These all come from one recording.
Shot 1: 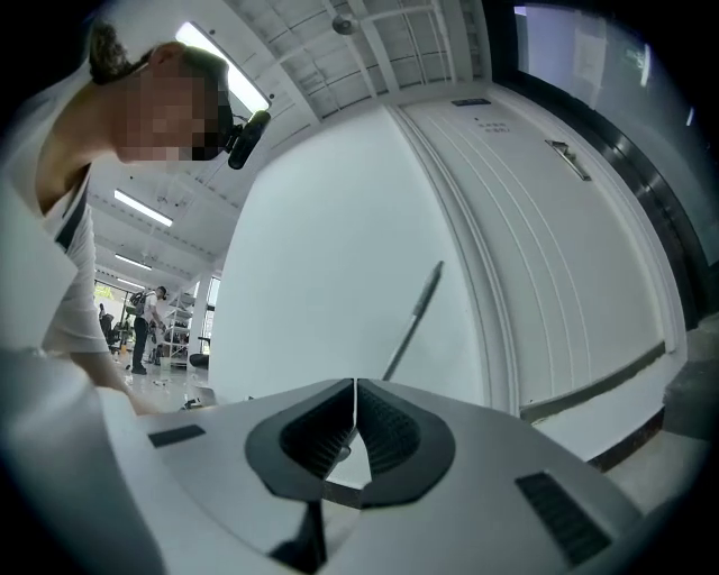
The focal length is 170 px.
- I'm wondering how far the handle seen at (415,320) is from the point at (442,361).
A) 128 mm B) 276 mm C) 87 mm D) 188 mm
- A
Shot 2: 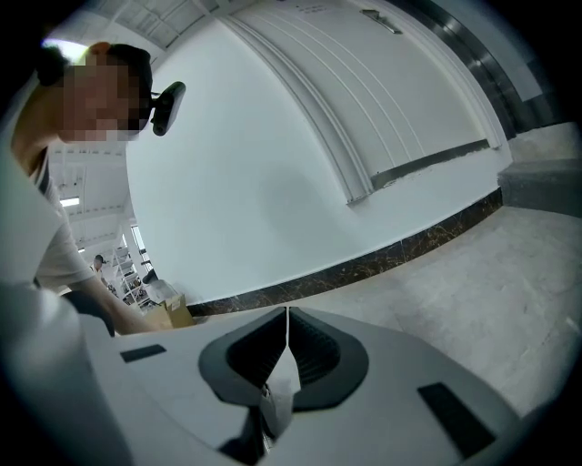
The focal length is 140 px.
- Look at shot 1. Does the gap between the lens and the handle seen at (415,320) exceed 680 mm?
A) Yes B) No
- B
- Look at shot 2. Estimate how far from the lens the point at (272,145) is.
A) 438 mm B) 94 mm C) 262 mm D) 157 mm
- A
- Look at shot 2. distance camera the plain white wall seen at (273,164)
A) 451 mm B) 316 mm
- A
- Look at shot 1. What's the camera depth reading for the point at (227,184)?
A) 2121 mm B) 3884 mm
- A
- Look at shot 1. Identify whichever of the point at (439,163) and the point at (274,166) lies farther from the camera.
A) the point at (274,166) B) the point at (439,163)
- A
